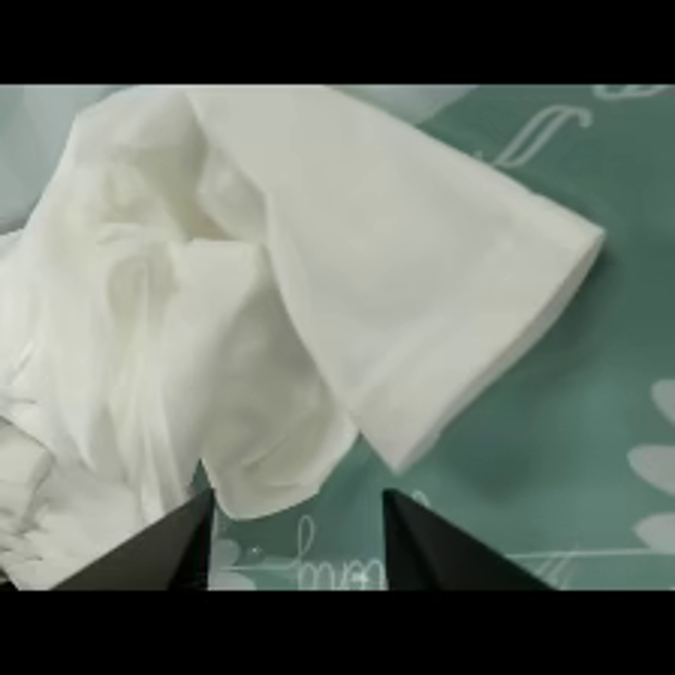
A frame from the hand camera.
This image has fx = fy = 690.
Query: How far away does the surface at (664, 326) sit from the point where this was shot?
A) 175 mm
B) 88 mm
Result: A)
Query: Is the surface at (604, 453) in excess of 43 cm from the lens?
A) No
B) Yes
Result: A)
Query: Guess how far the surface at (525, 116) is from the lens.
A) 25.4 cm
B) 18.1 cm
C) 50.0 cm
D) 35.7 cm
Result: B)
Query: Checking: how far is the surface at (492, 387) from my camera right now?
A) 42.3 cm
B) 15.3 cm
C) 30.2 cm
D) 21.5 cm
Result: D)
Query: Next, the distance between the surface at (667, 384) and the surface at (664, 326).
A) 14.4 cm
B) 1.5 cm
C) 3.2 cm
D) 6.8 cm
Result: B)
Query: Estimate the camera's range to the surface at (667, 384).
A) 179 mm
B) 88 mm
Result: A)
